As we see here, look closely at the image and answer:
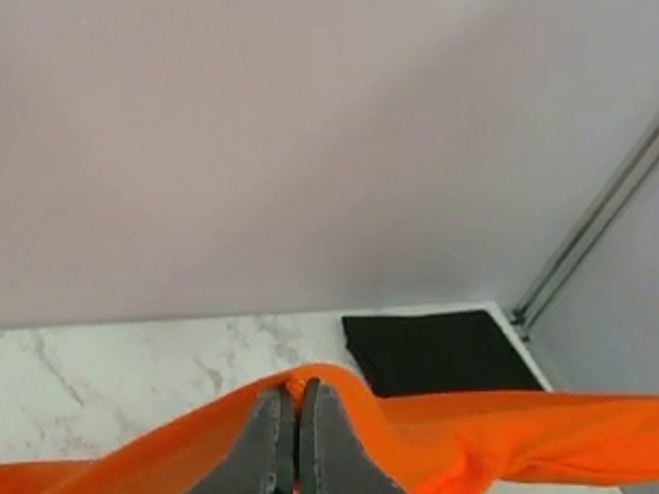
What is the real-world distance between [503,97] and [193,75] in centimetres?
33.6

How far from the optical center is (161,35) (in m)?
0.67

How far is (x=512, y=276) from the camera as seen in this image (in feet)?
3.73

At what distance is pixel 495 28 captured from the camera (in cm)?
80.3

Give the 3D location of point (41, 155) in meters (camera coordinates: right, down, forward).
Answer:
(-0.242, -0.077, 0.702)

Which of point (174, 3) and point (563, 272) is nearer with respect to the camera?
point (174, 3)

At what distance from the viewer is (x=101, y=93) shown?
684 millimetres

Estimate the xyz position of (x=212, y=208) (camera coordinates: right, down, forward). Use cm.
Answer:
(-11.5, -3.7, 82.6)

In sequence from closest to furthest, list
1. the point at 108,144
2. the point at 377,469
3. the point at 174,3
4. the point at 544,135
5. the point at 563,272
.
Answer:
the point at 377,469
the point at 174,3
the point at 108,144
the point at 544,135
the point at 563,272

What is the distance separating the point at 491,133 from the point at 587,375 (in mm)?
398

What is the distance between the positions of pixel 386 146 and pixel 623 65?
0.28 metres

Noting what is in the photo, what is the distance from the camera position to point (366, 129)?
0.83 metres

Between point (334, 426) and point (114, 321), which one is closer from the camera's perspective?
point (334, 426)

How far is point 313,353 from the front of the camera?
959mm

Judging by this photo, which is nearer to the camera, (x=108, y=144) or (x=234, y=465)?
(x=234, y=465)

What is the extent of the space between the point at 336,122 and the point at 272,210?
0.12 m

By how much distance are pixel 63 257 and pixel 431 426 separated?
660mm

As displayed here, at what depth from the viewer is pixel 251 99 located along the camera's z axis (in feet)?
2.45

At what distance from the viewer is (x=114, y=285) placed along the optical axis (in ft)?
2.78

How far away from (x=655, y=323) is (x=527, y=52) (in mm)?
398

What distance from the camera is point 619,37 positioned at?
0.88m

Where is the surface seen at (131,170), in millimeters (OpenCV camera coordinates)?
(-177, -68, 751)

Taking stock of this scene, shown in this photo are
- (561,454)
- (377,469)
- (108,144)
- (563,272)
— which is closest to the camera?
(377,469)
